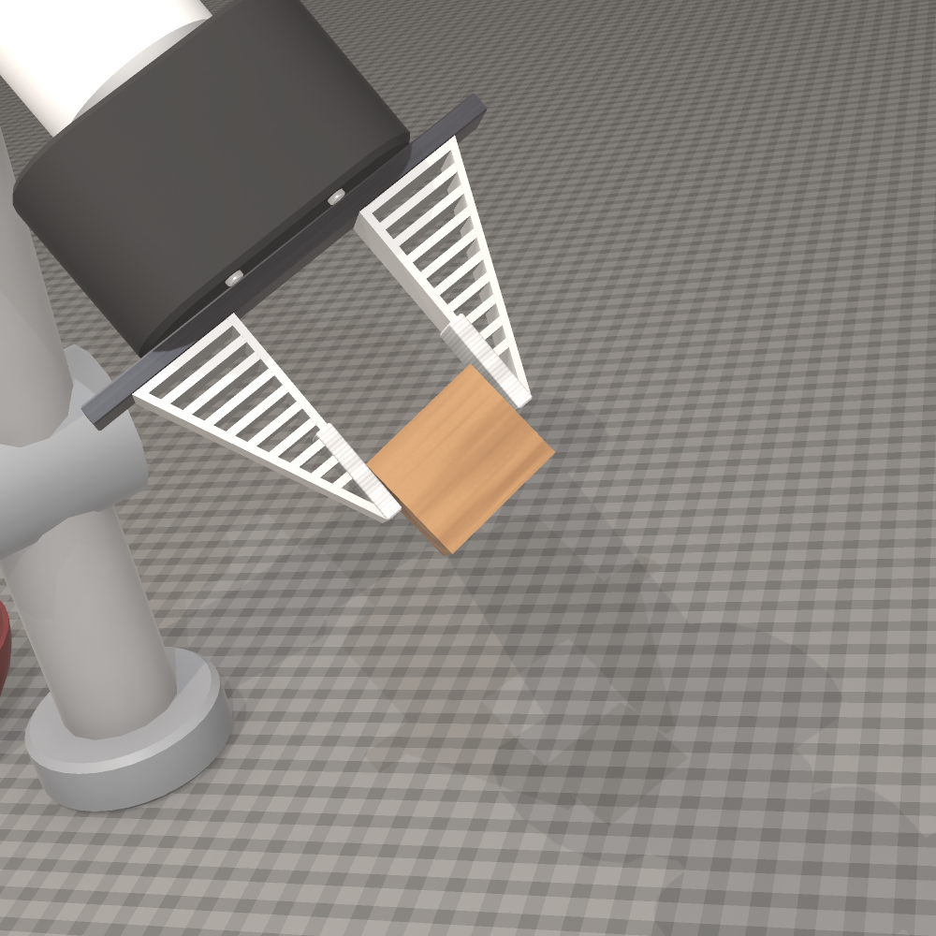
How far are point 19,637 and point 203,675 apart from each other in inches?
8.34

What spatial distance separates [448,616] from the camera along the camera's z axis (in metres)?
0.983

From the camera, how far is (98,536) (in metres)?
0.837

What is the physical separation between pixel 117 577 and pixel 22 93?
47.2 cm

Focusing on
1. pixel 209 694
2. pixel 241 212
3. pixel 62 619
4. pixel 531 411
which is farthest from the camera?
pixel 531 411

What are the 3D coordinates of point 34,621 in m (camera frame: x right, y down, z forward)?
(-0.233, 0.082, 0.849)

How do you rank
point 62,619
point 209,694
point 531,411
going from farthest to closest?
point 531,411 > point 209,694 > point 62,619

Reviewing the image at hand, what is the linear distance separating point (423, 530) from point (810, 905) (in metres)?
0.381

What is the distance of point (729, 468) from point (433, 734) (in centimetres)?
31.1

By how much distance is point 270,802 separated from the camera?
858 mm

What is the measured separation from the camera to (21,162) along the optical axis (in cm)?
220.4

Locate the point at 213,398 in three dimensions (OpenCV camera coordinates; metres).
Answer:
(-0.066, -0.018, 0.412)

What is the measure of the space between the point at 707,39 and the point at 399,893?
4.955 ft

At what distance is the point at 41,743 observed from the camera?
88.9cm

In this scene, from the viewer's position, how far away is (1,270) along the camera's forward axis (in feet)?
2.421

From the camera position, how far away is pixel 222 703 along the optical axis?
909 millimetres

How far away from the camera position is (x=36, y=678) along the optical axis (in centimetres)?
101.8

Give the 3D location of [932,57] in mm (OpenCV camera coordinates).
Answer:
(523, -462, 1776)

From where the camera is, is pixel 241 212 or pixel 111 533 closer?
pixel 241 212

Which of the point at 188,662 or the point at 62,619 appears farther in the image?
the point at 188,662

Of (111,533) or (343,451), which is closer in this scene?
(343,451)

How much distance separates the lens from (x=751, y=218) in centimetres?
146.2

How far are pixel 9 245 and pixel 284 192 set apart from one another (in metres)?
0.380
